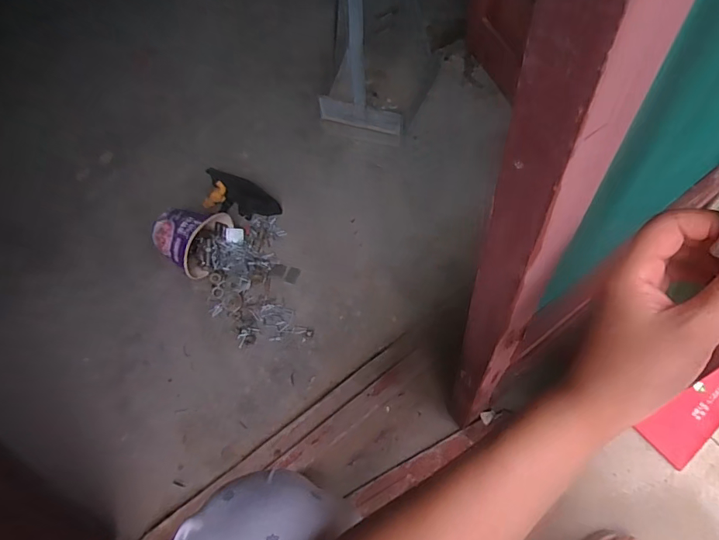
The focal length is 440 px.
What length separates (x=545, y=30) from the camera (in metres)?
0.17

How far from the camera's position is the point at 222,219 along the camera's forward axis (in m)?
0.98

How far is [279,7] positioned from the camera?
1395mm

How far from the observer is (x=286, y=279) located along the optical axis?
3.142ft

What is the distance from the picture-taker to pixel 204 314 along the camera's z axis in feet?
3.09

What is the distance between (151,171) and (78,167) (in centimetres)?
16.6

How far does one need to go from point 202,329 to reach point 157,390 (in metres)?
0.14

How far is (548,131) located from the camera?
193 mm

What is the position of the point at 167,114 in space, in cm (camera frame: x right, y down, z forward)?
(-51.3, -41.9, 122.5)

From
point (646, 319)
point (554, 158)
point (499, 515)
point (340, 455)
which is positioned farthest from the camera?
point (340, 455)

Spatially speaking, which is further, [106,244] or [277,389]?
[106,244]

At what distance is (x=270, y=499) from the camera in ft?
1.05

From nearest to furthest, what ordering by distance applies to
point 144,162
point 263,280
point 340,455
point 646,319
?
point 646,319
point 340,455
point 263,280
point 144,162

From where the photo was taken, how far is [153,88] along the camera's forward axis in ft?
4.19

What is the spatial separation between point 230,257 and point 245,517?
73.3 centimetres

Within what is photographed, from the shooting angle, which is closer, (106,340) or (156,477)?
(156,477)

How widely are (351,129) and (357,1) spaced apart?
0.31 meters

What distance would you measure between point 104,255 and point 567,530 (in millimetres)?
1147

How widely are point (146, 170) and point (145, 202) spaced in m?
0.08

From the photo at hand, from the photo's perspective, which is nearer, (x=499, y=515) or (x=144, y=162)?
(x=499, y=515)

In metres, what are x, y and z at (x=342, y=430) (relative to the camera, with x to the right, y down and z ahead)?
(-0.028, 0.283, 0.769)

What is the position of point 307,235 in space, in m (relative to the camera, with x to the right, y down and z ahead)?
(-0.117, -0.079, 1.016)

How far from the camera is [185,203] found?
1148 mm
